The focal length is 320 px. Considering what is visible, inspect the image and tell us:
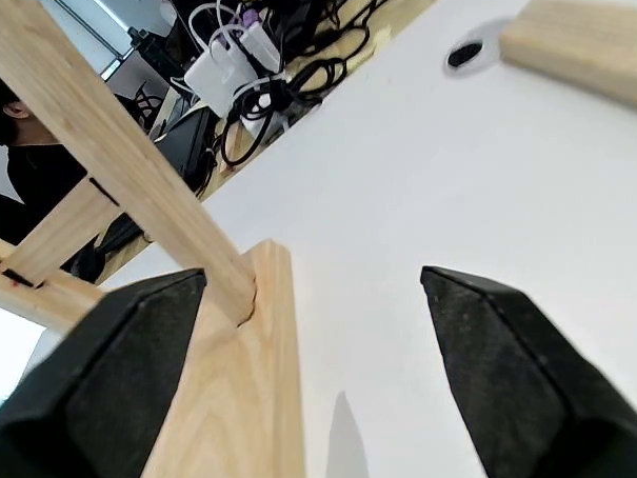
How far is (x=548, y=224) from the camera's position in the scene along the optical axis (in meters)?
0.16

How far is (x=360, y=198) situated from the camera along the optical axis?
25.1 cm

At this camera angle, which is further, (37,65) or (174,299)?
(37,65)

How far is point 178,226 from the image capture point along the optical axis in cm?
17.7

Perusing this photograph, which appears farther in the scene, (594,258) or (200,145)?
(200,145)

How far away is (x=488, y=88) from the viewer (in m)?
0.24

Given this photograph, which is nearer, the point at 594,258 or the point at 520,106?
the point at 594,258

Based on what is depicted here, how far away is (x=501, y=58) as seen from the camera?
24.4 centimetres

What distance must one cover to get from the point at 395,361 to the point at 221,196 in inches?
13.03

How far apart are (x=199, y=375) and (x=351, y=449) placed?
110 mm

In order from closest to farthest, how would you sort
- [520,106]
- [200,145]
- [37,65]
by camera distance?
[37,65] < [520,106] < [200,145]

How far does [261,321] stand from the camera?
20.0 centimetres

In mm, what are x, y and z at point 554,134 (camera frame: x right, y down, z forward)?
(132, -58, 185)

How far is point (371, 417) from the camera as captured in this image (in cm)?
15.2

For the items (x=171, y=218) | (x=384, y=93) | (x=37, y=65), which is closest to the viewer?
(x=37, y=65)

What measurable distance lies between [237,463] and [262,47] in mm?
499

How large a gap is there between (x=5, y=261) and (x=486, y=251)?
0.956 feet

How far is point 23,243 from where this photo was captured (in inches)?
7.64

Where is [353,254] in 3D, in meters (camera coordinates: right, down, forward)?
(0.024, 0.011, 0.221)

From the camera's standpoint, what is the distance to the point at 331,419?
6.43 inches

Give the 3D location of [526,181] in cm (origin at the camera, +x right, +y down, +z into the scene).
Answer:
(11.3, -3.1, 17.9)

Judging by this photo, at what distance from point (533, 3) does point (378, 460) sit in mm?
296
